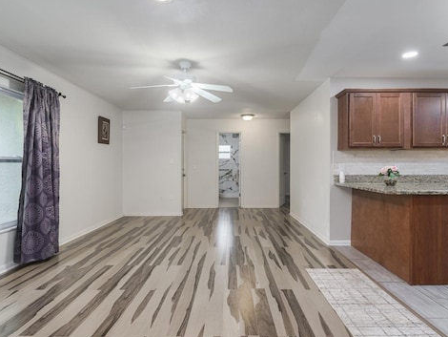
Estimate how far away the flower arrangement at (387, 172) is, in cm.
301.3
